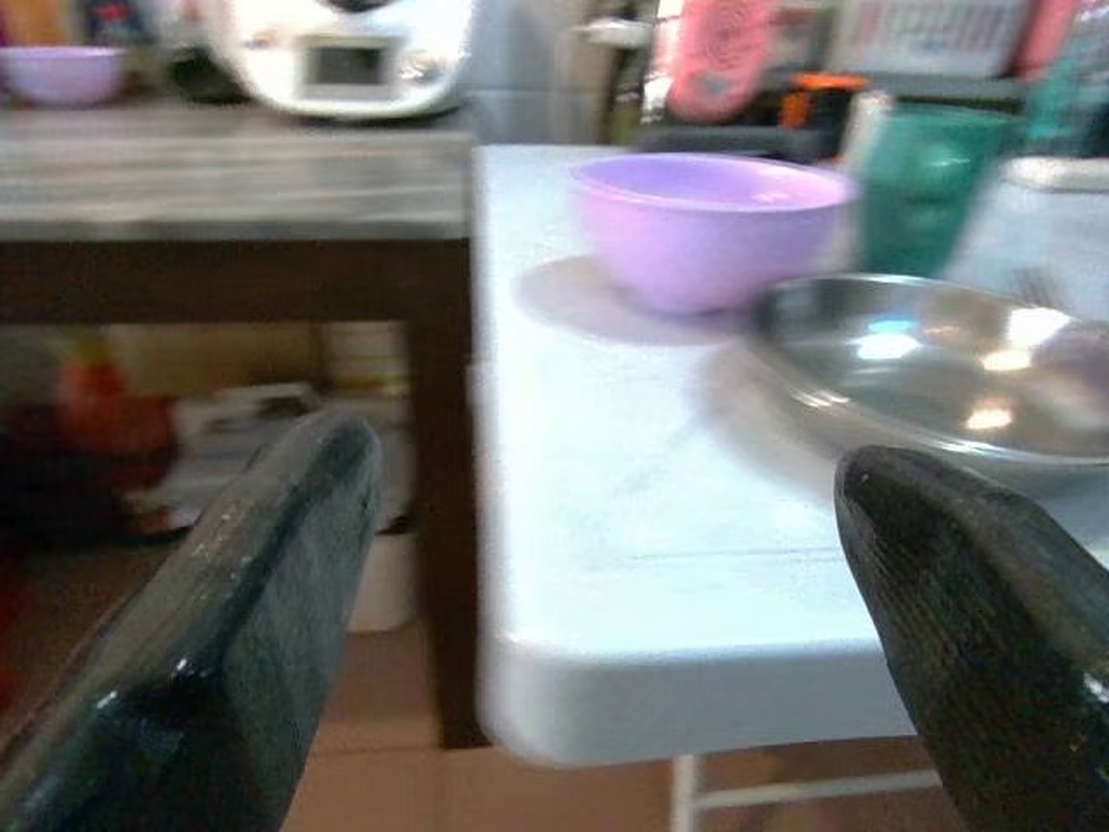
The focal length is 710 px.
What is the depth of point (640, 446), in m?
0.254
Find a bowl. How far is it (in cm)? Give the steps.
Position in the image: (47, 77)
Opposite edges: (62, 47), (62, 106)
Size in the image = 106 - 47 = 59 px
True size ≈ 7.5 cm
Depth = focal length × true size / size in the image = 710 × 7.5 / 59 = 90.3 cm
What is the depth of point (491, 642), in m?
0.196
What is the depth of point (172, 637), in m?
0.057
